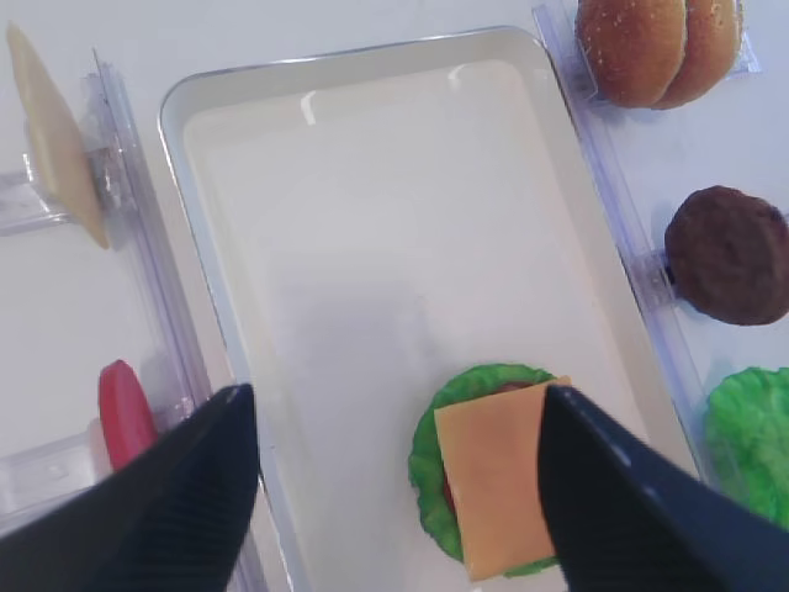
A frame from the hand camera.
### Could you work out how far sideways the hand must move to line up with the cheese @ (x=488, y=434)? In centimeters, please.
5.0 centimetres to the right

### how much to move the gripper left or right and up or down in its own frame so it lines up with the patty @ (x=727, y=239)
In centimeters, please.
20.0 centimetres to the right; 4.7 centimetres down

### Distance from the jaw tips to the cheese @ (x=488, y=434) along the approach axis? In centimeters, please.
16.4 centimetres

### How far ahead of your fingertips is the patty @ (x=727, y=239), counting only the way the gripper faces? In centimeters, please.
24.2 centimetres

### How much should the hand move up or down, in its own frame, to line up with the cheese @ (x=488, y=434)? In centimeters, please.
12.9 centimetres down

